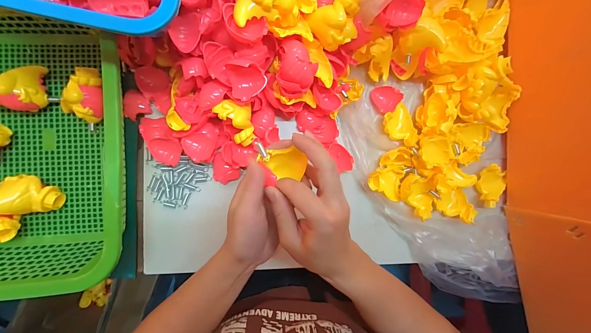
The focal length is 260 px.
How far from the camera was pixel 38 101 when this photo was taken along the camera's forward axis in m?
0.337

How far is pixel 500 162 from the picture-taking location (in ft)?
1.400

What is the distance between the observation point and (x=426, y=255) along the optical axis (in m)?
0.402

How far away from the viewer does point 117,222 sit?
0.287 metres

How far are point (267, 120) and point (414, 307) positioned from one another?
0.310m

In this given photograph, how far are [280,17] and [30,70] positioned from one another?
1.080 ft

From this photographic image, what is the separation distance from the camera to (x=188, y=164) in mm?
377

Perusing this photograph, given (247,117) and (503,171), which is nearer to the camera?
(247,117)

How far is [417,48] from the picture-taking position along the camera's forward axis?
363 mm

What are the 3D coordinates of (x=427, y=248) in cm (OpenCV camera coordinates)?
(20.3, 12.6, 40.2)

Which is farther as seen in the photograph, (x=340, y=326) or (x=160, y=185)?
(x=160, y=185)

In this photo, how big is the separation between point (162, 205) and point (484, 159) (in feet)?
1.646

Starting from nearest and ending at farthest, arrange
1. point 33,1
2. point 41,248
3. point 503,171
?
point 33,1 < point 41,248 < point 503,171

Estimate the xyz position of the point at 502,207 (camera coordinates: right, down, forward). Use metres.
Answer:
(0.338, 0.067, 0.426)

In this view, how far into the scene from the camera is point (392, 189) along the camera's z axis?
409 mm

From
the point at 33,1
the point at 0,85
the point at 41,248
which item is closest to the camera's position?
the point at 33,1

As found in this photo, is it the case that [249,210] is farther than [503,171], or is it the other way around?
[503,171]

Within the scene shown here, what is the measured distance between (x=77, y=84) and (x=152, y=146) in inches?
4.34

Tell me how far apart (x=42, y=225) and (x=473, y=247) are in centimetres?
62.5

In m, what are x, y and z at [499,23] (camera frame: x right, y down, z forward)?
(0.313, -0.219, 0.402)

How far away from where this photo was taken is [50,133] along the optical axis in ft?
1.186

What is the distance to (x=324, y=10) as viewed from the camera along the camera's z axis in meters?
0.320

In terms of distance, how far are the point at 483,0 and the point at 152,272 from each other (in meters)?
0.655
